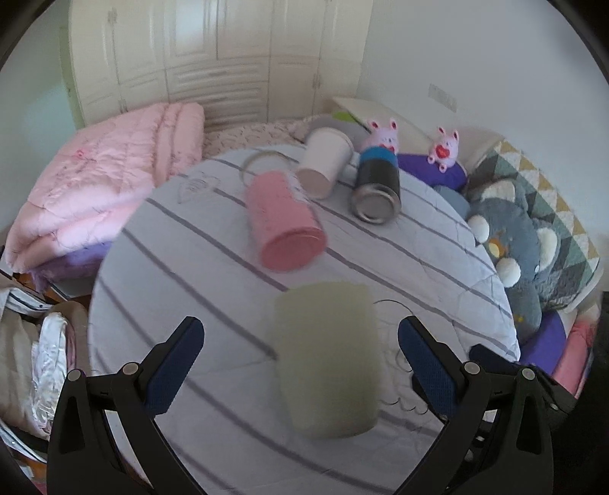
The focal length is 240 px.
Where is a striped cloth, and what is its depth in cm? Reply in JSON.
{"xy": [185, 256], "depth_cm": 23.5}
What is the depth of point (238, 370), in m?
0.173
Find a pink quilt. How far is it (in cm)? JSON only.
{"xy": [157, 134], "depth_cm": 80.1}
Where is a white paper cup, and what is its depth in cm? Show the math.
Location: (328, 153)
Edge pixels: (305, 152), (340, 173)
Span in the image = sqrt((340 - 305)**2 + (173 - 152)**2) = 41 px
Actual span ~ 5.3 cm
Depth = focal length * actual span / span in the image = 240 * 5.3 / 41 = 31.0 cm
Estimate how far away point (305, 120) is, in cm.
133.4
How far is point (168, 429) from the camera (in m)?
0.128
